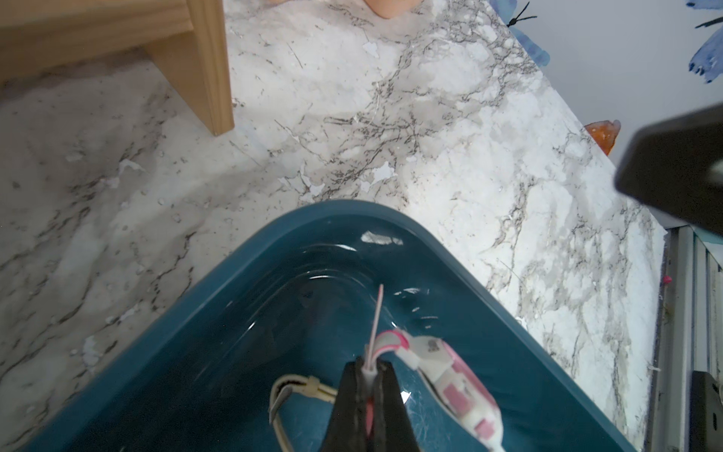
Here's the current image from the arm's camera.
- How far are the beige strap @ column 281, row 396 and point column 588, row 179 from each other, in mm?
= 378
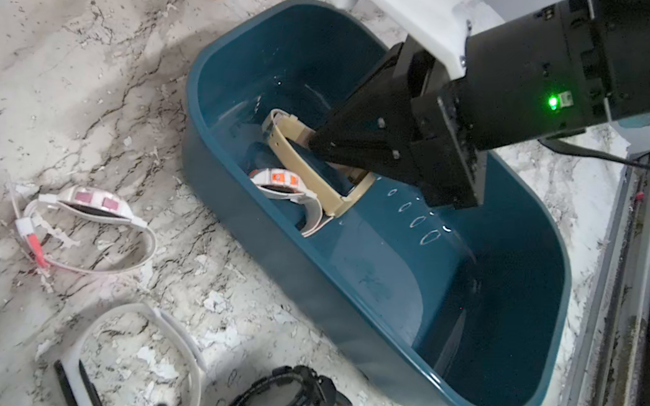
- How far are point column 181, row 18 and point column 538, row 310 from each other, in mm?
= 306
